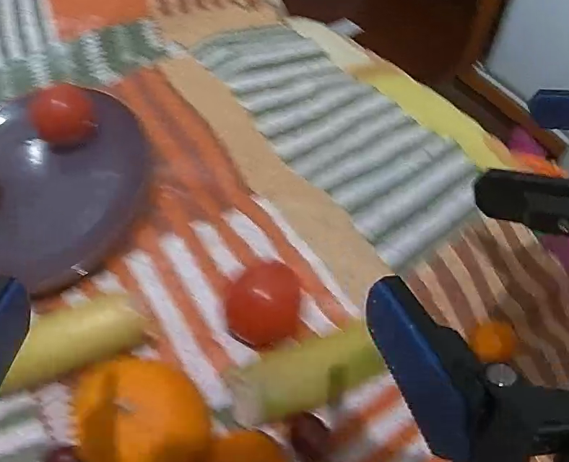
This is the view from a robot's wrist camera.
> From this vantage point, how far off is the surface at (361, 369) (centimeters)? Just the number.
21.5
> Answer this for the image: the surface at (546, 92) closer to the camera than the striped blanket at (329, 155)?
Yes.
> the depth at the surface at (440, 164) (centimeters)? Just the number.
32.0
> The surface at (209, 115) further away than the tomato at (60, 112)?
Yes.
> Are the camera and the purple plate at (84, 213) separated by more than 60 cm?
No.
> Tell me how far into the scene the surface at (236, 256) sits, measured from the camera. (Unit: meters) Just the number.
0.269
